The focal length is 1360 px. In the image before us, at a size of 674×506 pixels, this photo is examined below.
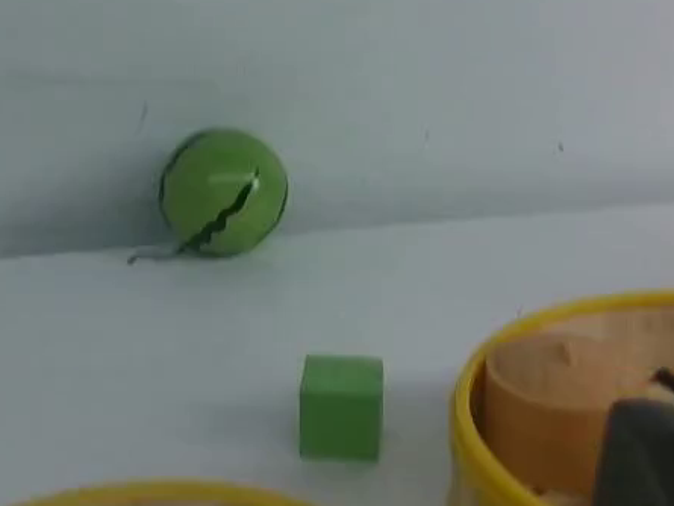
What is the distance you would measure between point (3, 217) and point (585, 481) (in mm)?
473

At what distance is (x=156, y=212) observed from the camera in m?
0.885

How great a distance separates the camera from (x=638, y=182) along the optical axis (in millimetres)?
966

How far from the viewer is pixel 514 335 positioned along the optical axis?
0.556 metres

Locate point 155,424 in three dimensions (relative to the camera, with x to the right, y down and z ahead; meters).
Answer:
(-0.087, 0.083, 0.657)

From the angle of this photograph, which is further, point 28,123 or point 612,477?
point 28,123

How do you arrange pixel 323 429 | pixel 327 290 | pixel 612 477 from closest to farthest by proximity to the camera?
pixel 612 477 < pixel 323 429 < pixel 327 290

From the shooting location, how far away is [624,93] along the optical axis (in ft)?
3.061

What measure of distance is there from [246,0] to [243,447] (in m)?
0.317

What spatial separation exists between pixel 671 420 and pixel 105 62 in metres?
0.752

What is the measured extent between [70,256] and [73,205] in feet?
0.132

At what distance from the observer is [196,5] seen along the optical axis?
0.834m

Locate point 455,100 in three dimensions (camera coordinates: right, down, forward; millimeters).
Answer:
(77, -100, 906)

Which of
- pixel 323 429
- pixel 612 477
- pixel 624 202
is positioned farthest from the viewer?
pixel 624 202

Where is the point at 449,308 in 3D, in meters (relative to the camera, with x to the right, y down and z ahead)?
(0.062, 0.031, 0.786)

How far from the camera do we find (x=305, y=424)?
0.615 meters

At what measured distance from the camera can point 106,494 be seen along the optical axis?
1.742 feet

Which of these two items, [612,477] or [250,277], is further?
[250,277]

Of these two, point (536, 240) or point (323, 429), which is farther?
point (536, 240)

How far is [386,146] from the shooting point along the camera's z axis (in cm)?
90.8

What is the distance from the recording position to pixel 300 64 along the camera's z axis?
869 millimetres

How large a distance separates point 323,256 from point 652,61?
0.260 meters

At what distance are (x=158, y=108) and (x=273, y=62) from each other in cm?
7.9
